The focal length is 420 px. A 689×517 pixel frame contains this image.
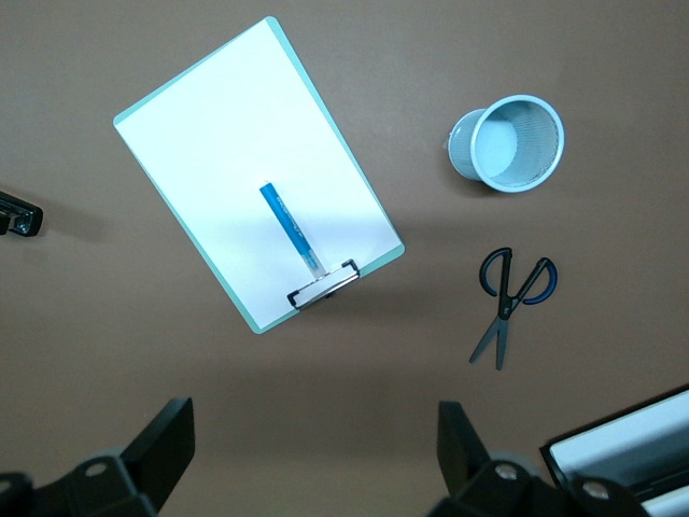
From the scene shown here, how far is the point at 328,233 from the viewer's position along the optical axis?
1.667 ft

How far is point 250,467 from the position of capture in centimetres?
58.8

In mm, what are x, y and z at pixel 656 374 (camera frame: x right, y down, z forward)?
(416, 153, 556)

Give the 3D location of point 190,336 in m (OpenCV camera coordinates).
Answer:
(-0.205, 0.099, 0.541)

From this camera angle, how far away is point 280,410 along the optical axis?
567mm

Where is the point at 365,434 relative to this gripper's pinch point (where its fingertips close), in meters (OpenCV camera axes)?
(0.036, 0.182, 0.412)

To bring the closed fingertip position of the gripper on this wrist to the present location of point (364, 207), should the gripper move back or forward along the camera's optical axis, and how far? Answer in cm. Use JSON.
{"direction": "forward", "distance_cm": 33.8}

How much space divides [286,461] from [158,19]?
577 millimetres

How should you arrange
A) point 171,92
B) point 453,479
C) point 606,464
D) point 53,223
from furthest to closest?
point 606,464
point 53,223
point 171,92
point 453,479

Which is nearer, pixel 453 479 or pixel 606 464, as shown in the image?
pixel 453 479

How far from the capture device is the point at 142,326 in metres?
0.538

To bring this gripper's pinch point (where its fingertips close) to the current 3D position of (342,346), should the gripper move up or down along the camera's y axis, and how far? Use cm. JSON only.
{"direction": "down", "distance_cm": 5.2}

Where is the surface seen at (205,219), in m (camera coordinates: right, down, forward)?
(-0.172, -0.050, 0.504)

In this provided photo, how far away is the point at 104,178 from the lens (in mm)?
493

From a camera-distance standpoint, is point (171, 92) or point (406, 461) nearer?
point (171, 92)

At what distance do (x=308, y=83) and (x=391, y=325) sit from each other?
310 millimetres

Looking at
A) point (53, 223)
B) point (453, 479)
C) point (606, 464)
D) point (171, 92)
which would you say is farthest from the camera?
point (606, 464)

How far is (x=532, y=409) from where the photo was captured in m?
0.568

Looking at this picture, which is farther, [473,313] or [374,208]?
[473,313]

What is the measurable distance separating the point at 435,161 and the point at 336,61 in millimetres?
159

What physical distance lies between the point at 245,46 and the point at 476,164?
284 millimetres

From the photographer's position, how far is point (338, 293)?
1.735 feet

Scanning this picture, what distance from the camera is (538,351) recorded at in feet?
1.798

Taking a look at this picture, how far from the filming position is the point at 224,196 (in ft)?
1.633

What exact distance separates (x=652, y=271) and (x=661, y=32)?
0.910 feet

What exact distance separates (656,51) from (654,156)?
11.6cm

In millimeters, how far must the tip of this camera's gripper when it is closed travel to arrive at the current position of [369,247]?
359
